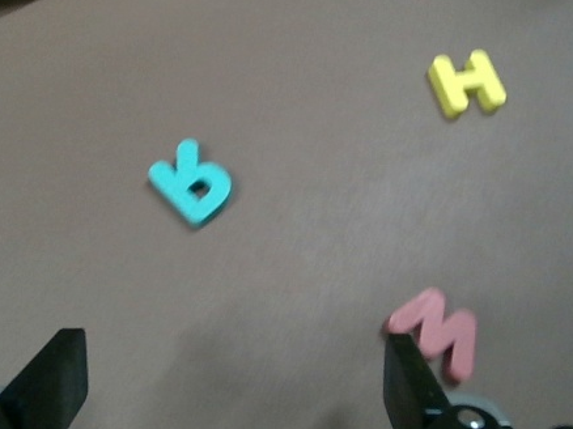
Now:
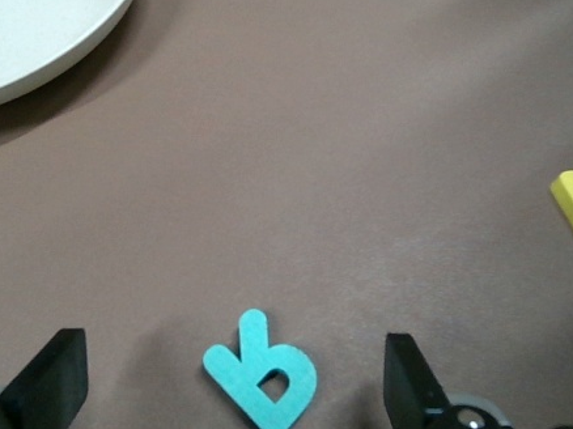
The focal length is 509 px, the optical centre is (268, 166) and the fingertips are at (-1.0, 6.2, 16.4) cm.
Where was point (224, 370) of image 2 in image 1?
[163, 178]
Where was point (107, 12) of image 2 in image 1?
out of view
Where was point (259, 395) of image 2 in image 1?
[188, 194]
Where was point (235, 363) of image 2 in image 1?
[172, 172]
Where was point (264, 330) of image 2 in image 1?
[196, 154]
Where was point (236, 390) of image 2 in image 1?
[171, 190]
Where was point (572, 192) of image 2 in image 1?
[440, 72]
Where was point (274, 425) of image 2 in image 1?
[196, 213]
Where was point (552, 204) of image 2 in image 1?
[426, 81]
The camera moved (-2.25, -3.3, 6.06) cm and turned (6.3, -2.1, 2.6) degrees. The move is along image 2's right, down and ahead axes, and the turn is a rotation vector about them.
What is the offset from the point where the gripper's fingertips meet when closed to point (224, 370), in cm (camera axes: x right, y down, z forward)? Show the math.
Same point in image 1: (163, 178)
Lens distortion: small
Without the rotation = (163, 178) rotated by (-6.3, 2.1, -2.6) degrees = (183, 238)
Disparity in y = 238 − 370 = -132 px
Pixels from centre = 238 − 166 = 72 px
Depth = (focal length × move down − pixels from centre × move ahead) ÷ disparity = (509 × (-3.3) − 72 × 6.06) ÷ (-132) = (-1679.7 − 436.32) ÷ (-132) = -2116.02 ÷ (-132) = 16.0 cm
Right of the camera = (x − centre x) × depth ÷ focal length = (224 − 268) × 16.0 ÷ 509 = -1.4 cm
Down from the camera = (y − centre y) × depth ÷ focal length = (370 − 166) × 16.0 ÷ 509 = 6.4 cm
Offset = (right, down, depth) − fingertips = (-1.4, 6.4, 16.0) − (-1.0, 6.2, 16.4) = (-0.4, 0.2, -0.4) cm
Would closing now pinch that exact spot? yes
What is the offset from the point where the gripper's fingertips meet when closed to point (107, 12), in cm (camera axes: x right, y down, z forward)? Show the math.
Same point in image 1: out of view, so can't triangulate
Depth ≈ 21.8 cm
Right of the camera = (x − centre x) × depth ÷ focal length = (107 − 268) × 21.8 ÷ 509 = -6.9 cm
Down from the camera = (y − centre y) × depth ÷ focal length = (12 − 166) × 21.8 ÷ 509 = -6.6 cm
Offset = (right, down, depth) − fingertips = (-6.9, -6.6, 21.8) − (-1.0, 6.2, 16.4) = (-5.9, -12.8, 5.4) cm
Would closing now pinch that exact spot? no
